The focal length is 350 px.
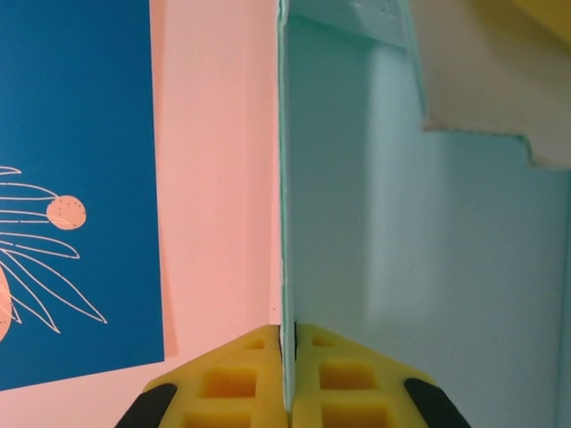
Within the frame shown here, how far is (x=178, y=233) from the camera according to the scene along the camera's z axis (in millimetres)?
401

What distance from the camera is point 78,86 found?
341mm

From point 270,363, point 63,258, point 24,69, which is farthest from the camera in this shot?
point 63,258

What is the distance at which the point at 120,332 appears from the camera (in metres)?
0.40

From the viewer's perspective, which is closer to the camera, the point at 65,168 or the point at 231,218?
the point at 65,168

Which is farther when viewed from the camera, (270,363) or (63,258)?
(63,258)

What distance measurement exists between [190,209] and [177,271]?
75mm

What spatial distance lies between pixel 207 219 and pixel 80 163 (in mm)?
142

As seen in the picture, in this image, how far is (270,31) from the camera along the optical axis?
39.1 centimetres

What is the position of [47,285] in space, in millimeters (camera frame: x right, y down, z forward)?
(-250, 76, 365)

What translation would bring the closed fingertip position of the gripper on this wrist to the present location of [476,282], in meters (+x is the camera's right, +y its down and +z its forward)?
(0.080, -0.006, 0.055)

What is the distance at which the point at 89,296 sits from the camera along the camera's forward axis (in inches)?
15.01

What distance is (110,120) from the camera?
0.36m

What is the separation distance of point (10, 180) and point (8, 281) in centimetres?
10.3

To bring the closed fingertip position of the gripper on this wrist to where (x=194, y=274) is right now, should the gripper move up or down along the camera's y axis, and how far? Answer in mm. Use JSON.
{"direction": "down", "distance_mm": 37}

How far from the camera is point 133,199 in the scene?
1.242ft

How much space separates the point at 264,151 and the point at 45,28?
0.24 m

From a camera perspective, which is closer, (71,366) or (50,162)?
(50,162)

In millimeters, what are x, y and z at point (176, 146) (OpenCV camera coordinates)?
(-120, -73, 383)

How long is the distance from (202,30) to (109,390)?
42.2 cm

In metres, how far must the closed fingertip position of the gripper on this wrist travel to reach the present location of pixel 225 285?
0.35

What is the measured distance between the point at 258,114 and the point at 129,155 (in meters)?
0.15

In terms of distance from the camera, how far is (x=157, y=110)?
1.213 ft

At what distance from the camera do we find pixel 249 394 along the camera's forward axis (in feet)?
0.23

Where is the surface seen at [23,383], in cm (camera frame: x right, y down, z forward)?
(-28.3, 18.4, 37.5)

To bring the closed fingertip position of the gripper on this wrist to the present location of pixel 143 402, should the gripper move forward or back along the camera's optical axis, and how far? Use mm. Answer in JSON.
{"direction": "back", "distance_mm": 36}

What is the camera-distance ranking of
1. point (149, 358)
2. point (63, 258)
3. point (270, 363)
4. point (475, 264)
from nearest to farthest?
point (270, 363) < point (475, 264) < point (63, 258) < point (149, 358)
